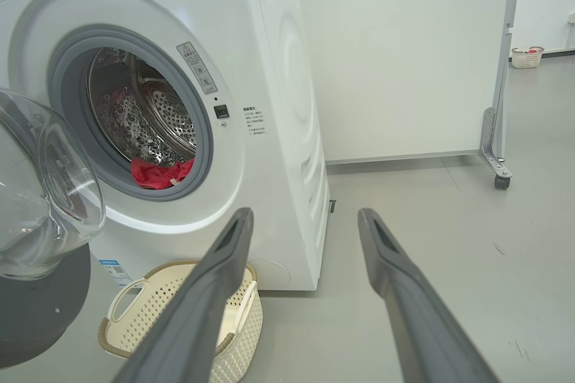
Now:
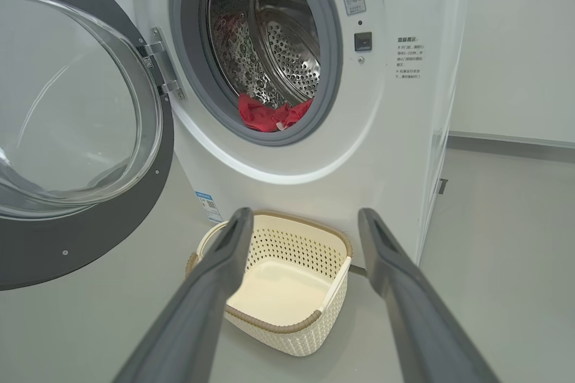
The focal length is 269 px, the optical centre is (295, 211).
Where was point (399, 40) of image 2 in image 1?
[244, 109]
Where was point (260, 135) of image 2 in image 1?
[156, 192]
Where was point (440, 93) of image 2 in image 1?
[286, 141]
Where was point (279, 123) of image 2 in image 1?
[172, 179]
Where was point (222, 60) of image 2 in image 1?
[110, 131]
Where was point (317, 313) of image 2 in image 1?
[230, 335]
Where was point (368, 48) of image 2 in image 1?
[226, 116]
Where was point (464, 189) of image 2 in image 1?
[349, 205]
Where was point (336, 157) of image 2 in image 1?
[226, 199]
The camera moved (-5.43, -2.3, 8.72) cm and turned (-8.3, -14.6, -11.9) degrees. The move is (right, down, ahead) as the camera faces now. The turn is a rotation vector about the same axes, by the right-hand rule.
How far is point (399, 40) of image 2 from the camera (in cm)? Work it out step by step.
Match in image 1: (244, 109)
Lens distortion: small
Corrected for the turn = (244, 109) rotated by (8.3, 14.6, 11.9) degrees = (339, 61)
Disparity in x = 339 - 399 = -60 px
Pixels from centre = 339 - 295 = 44 px
Depth = (focal length * move right - pixels from centre * move ahead) / disparity = (269 * (-5.43) - 44 * 8.72) / (-60) = (-1460.67 - 383.68) / (-60) = -1844.35 / (-60) = 30.7 cm
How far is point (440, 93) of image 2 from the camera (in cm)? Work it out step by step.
Match in image 1: (286, 141)
Lens distortion: small
Corrected for the turn = (286, 141) rotated by (8.3, 14.6, 11.9) degrees = (377, 102)
Disparity in x = 377 - 440 = -63 px
Pixels from centre = 377 - 295 = 82 px
Depth = (focal length * move right - pixels from centre * move ahead) / disparity = (269 * (-5.43) - 82 * 8.72) / (-63) = (-1460.67 - 715.04) / (-63) = -2175.71 / (-63) = 34.5 cm
